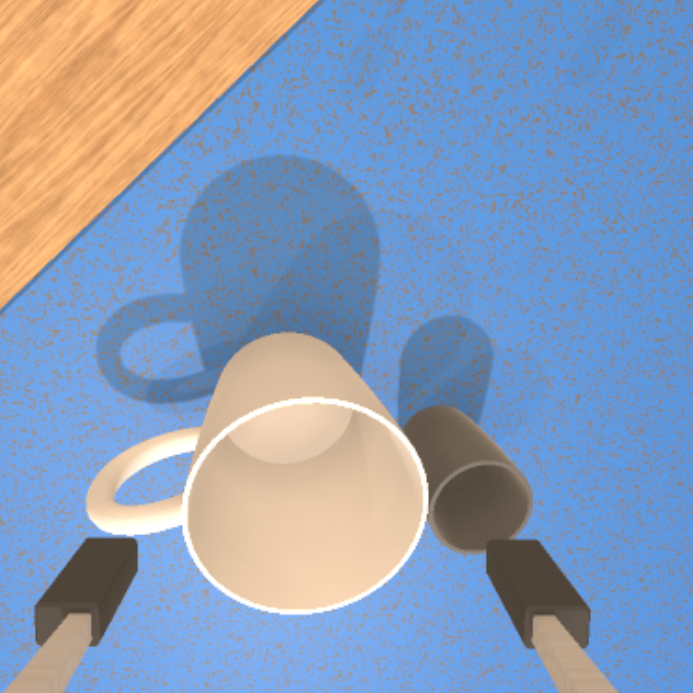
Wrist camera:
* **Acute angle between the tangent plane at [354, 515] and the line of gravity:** 5°
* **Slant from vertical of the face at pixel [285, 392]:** 2°
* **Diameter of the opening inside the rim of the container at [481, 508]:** 4 centimeters
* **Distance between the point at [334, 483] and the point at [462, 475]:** 7 centimeters
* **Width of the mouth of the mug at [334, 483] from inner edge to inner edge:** 8 centimeters
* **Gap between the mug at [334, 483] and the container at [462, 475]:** 2 centimeters
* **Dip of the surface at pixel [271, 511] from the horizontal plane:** 84°
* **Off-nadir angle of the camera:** 22°
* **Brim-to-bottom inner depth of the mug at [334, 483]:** 9 centimeters
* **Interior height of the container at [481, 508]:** 6 centimeters
